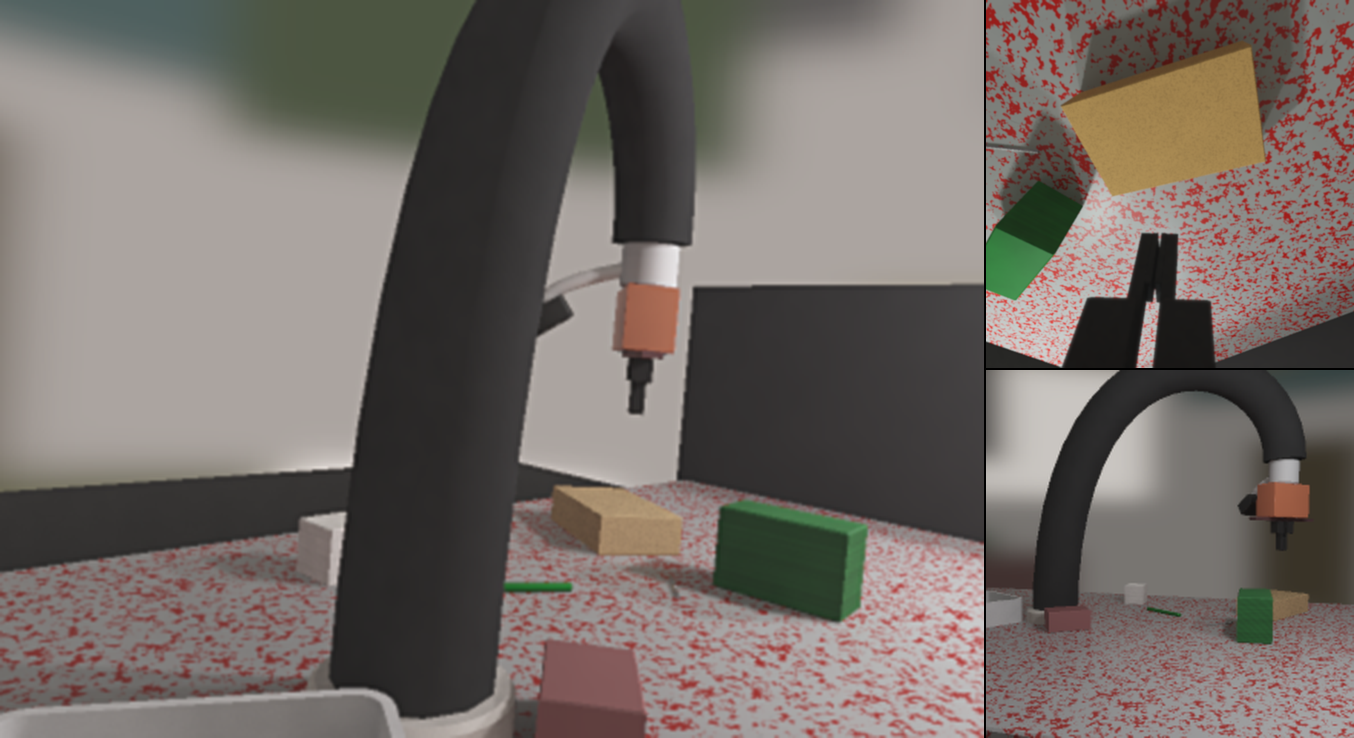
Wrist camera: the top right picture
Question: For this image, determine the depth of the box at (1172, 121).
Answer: 15.7cm

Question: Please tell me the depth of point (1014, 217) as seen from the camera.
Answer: 19.7cm

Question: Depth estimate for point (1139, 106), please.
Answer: 15.4cm

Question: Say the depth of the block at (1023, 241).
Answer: 19.1cm

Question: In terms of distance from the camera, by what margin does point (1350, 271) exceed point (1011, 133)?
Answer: 6.3cm

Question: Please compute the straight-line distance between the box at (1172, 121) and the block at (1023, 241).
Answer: 14.3cm

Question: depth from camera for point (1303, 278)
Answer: 28.6cm

